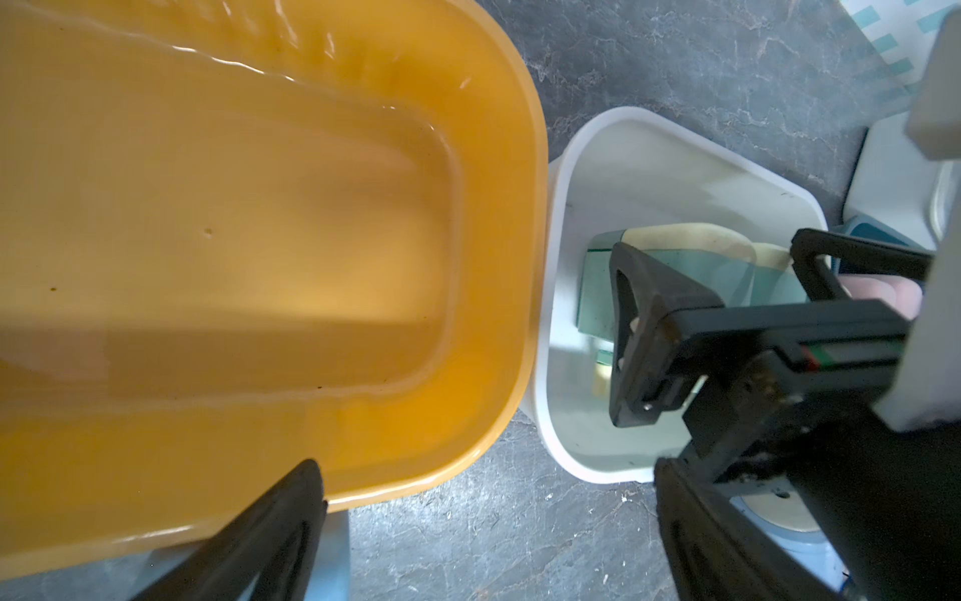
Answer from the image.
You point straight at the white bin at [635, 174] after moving 91 millimetres to the right and 56 millimetres up.
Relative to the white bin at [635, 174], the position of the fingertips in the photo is lower.
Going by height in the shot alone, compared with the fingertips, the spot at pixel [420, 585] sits lower.
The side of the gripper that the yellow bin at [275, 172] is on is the left.
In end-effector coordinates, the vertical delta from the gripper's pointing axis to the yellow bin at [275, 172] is 66 millimetres up.
